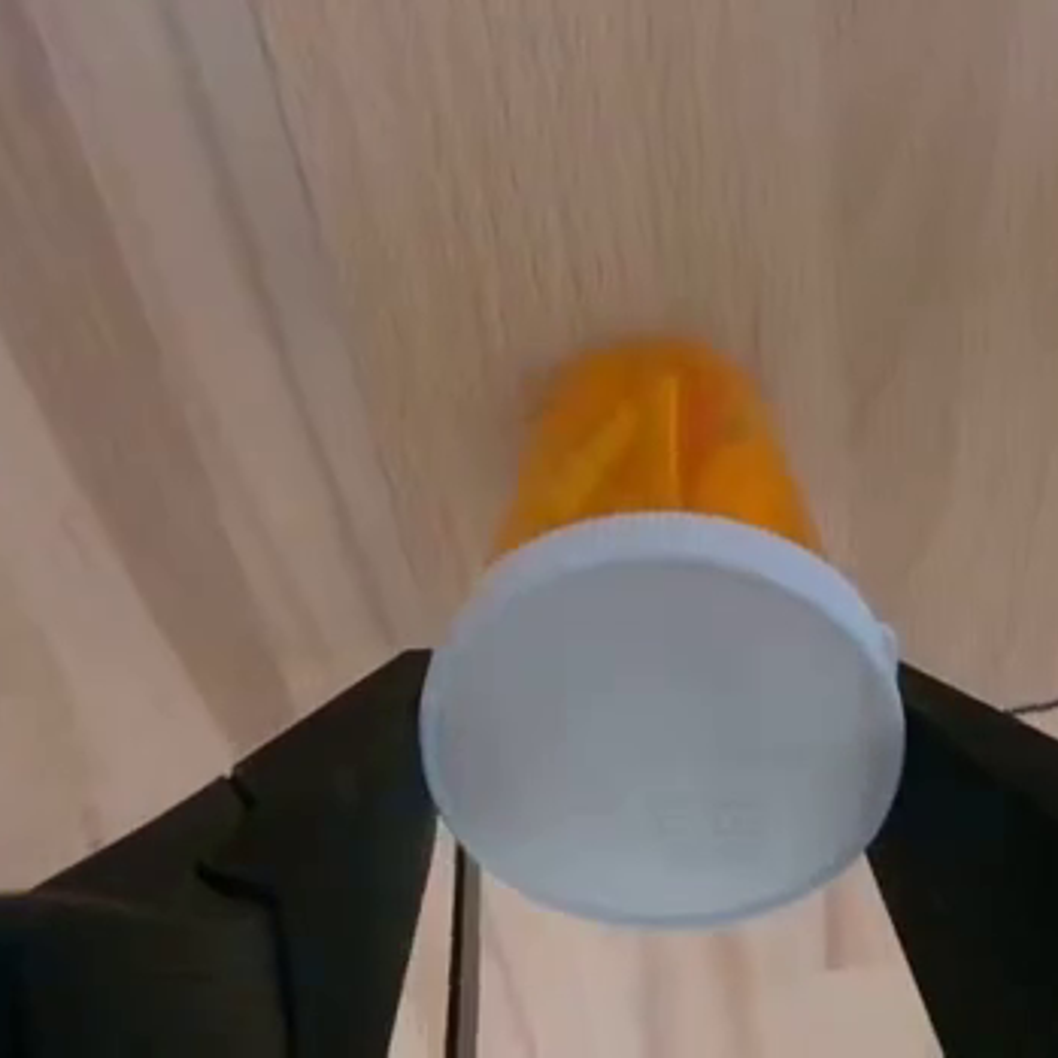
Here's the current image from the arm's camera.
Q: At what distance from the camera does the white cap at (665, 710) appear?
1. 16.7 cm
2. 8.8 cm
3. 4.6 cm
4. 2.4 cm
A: 2. 8.8 cm
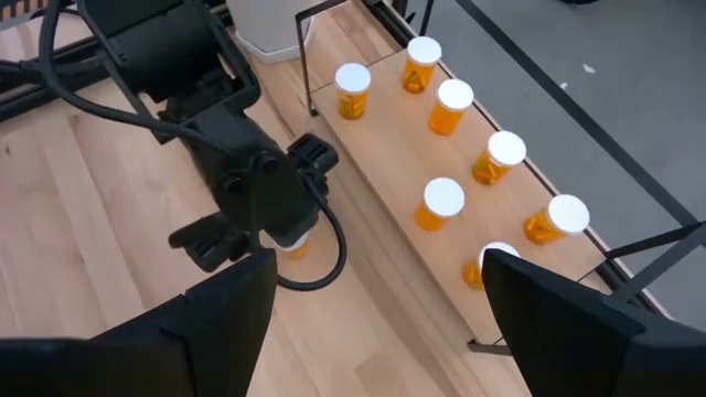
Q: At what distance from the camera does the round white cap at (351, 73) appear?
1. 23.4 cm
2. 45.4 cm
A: 2. 45.4 cm
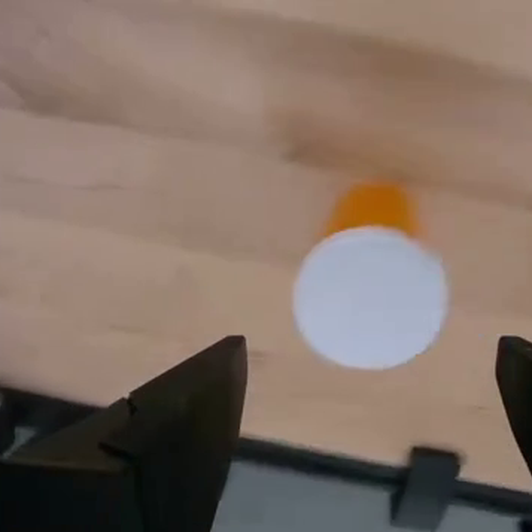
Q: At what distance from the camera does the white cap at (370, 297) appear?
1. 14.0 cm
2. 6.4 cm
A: 1. 14.0 cm
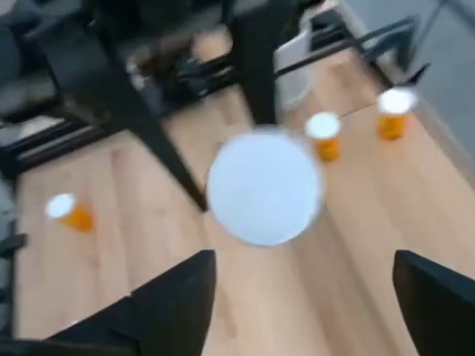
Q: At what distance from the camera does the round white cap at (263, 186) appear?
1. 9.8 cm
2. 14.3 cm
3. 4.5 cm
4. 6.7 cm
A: 2. 14.3 cm
